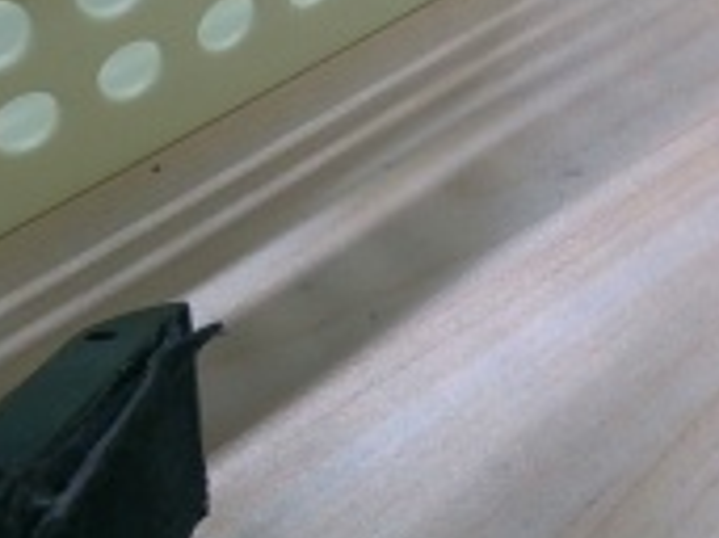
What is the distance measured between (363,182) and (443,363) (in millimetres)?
32

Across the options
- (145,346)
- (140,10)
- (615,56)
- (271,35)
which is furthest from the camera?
(615,56)

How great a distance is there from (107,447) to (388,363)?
59 millimetres

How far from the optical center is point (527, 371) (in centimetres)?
12.9

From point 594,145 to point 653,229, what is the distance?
0.059ft

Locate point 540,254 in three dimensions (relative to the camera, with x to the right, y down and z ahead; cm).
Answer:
(2.8, -0.2, 13.9)

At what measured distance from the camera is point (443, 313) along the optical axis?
0.436ft

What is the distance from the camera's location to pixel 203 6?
0.123m

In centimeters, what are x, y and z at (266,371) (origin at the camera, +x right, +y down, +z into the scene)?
(-1.2, 1.4, 12.7)

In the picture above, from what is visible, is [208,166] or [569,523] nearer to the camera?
[569,523]

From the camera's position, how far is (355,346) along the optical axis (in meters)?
0.129

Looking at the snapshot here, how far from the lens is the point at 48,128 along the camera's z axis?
0.122 metres

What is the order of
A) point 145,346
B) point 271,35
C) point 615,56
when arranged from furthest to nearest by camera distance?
point 615,56
point 271,35
point 145,346

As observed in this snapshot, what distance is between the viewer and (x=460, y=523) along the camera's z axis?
118mm

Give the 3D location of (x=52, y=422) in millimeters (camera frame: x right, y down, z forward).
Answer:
(-23, 12, 74)

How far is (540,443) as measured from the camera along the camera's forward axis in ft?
0.408

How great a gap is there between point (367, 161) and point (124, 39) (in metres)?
0.042

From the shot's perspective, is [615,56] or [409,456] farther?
[615,56]

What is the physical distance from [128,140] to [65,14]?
0.028 meters

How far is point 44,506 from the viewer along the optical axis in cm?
6.7

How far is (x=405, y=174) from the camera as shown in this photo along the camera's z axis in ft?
0.472

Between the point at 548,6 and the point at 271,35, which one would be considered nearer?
the point at 271,35
